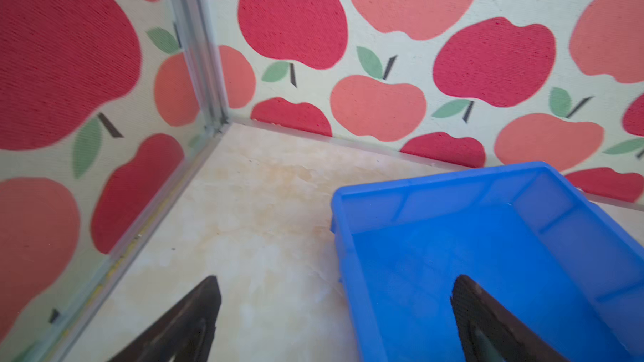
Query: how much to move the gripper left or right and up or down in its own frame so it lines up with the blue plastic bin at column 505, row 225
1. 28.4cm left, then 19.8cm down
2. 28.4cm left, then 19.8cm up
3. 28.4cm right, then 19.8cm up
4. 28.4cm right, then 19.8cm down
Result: 4
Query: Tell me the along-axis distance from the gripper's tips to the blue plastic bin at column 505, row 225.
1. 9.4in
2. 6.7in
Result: 1
